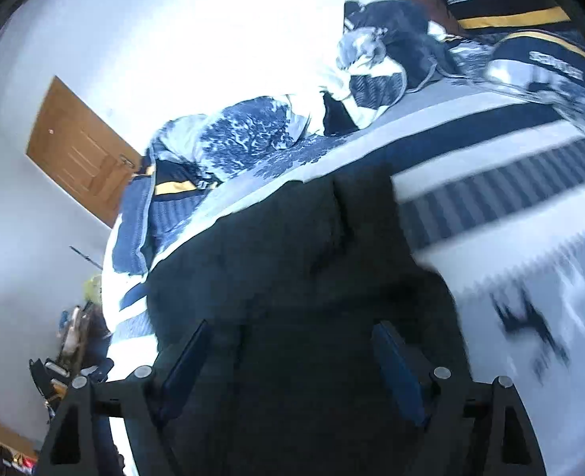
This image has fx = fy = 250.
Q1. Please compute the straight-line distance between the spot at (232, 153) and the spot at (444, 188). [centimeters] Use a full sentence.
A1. The spot at (232, 153) and the spot at (444, 188) are 61.1 centimeters apart.

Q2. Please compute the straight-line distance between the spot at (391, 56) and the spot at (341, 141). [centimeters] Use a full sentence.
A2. The spot at (391, 56) and the spot at (341, 141) are 28.3 centimeters apart.

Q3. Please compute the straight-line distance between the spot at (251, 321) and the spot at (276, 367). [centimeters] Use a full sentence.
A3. The spot at (251, 321) and the spot at (276, 367) are 7.7 centimeters apart.

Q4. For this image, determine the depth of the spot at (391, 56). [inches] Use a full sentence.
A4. The range from the camera to the spot at (391, 56) is 17.8 inches.

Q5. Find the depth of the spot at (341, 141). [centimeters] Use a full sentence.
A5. The spot at (341, 141) has a depth from the camera of 53.6 centimeters.

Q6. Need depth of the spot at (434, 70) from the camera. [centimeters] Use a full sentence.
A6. Looking through the camera, the spot at (434, 70) is about 43.5 centimeters away.

